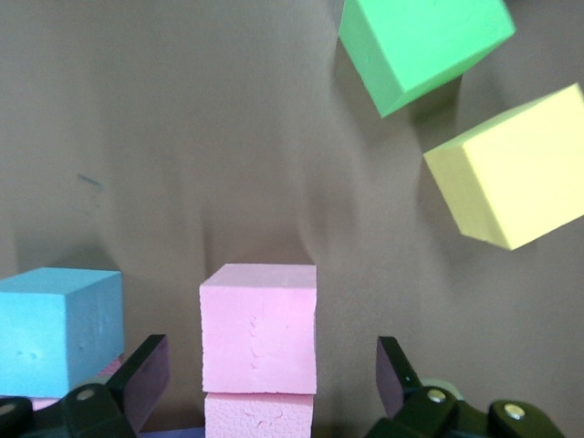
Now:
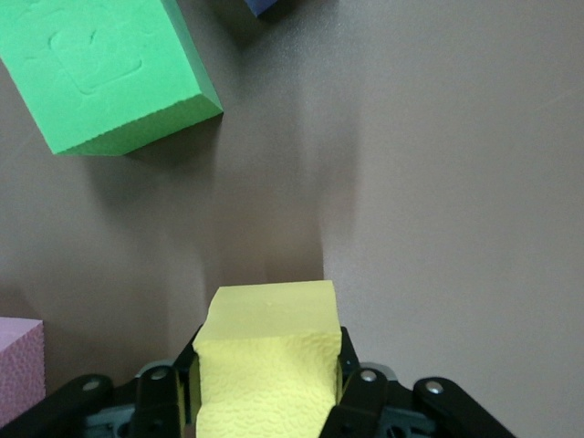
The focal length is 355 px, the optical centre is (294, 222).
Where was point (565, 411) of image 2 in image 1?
out of view
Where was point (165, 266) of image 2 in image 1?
[418, 208]
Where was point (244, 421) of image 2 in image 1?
out of view
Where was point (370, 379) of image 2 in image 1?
on the gripper
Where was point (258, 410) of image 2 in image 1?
out of view
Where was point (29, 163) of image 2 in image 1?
[310, 132]
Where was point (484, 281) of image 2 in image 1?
out of view
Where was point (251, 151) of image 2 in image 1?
[487, 102]
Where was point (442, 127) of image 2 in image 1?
out of view
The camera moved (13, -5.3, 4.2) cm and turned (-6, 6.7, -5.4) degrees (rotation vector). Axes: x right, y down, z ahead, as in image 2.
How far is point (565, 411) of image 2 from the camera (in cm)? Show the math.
Match in image 1: out of view, so can't triangulate
Depth by eye ≈ 23.5 cm
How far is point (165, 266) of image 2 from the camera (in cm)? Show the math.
Match in image 1: (418, 208)
Lens distortion: small
With the camera's turn undone = (418, 208) rotated by (6, -6.7, 5.4) degrees = (376, 181)
Disparity in x = 376 - 165 = 211 px
Pixels from centre = 376 - 294 = 82 px
Depth = (focal length × move right - pixels from centre × move ahead) / disparity = (355 × 13 - 82 × 4.2) / 211 = (4615 - 344.4) / 211 = 4270.6 / 211 = 20.2 cm
